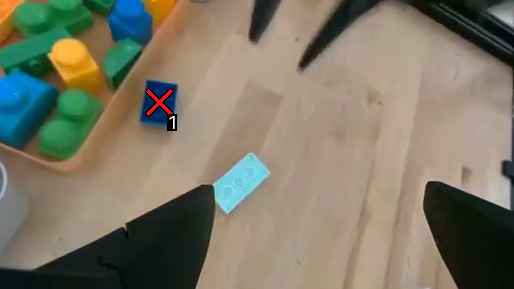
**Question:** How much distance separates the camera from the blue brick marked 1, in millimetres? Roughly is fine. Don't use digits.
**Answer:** three hundred forty millimetres

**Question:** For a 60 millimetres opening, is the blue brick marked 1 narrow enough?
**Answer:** yes

